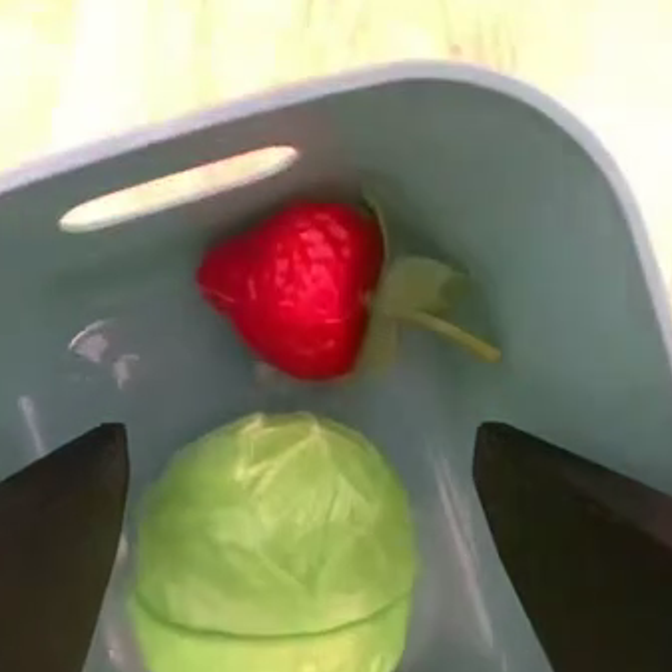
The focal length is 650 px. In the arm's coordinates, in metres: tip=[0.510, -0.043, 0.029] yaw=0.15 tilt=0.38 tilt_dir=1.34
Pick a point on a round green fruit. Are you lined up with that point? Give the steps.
Round green fruit: at (274, 529)
Where the gripper would land: (308, 458)
Gap right in the image ≈ -0.009 m
Gap up in the image ≈ -0.007 m
Image right, in the arm's axes = (cos(yaw), sin(yaw)) = (cos(0.15), sin(0.15)) = (0.989, 0.149)
Image up, in the arm's axes = (-sin(yaw), cos(yaw)) = (-0.149, 0.989)
Move = gap right · image right + gap up · image up = -0.009 · (0.989, 0.149) + (-0.007) · (-0.149, 0.989) = (-0.008, -0.008) m
Target = tip + move = (0.510, -0.043) + (-0.008, -0.008) = (0.502, -0.051) m
Distance to move = √((-0.008)² + (-0.008)²) = 0.011 m
Lined up (within 0.02 m)? 0.011 < 0.02, so yes
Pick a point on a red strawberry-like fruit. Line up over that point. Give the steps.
Red strawberry-like fruit: at (294, 288)
Where the gripper would land: (308, 458)
Gap right in the image ≈ -0.003 m
Gap up in the image ≈ 0.029 m
Image right, in the arm's axes = (cos(yaw), sin(yaw)) = (cos(0.15), sin(0.15)) = (0.989, 0.149)
Image up, in the arm's axes = (-sin(yaw), cos(yaw)) = (-0.149, 0.989)
Move = gap right · image right + gap up · image up = -0.003 · (0.989, 0.149) + 0.029 · (-0.149, 0.989) = (-0.007, 0.028) m
Target = tip + move = (0.510, -0.043) + (-0.007, 0.028) = (0.503, -0.015) m
Distance to move = √((-0.007)² + 0.028²) = 0.029 m
Lined up already (within 0.02 m)? 0.029 ≥ 0.02, so no
